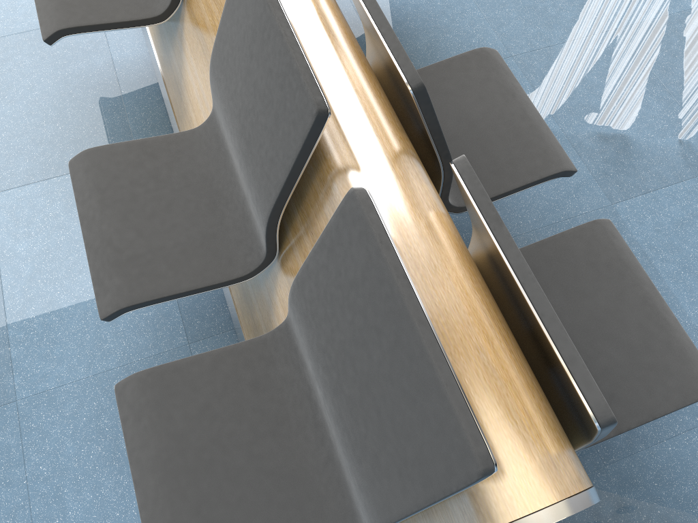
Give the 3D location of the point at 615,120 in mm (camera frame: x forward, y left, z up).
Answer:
(2184, -964, 509)

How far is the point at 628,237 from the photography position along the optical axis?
2021mm

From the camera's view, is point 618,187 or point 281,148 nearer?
point 281,148

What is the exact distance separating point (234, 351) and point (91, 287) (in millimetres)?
727

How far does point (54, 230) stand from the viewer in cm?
196

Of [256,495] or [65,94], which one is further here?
[65,94]

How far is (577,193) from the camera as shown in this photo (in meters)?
2.10

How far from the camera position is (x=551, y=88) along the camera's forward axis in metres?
2.09

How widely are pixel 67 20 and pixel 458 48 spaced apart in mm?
1413

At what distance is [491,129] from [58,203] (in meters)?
1.41

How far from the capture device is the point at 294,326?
1.31 metres

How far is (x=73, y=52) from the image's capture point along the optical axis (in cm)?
232

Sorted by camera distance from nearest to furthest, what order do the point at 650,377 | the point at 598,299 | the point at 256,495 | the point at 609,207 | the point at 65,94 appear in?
the point at 256,495 < the point at 650,377 < the point at 598,299 < the point at 609,207 < the point at 65,94

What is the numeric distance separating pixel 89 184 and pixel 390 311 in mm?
1002

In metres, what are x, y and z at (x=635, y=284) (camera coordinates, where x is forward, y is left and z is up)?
(1.47, -0.70, -0.06)

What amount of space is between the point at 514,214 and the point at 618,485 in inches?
34.9

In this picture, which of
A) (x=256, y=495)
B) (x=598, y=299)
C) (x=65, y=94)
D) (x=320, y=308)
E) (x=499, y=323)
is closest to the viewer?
(x=499, y=323)

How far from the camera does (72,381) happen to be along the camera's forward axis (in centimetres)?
173

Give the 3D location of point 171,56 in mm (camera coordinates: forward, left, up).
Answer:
(2076, 610, 703)

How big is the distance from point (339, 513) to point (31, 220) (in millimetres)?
1417

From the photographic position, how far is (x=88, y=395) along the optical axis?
5.62ft

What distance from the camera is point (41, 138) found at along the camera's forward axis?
6.98ft
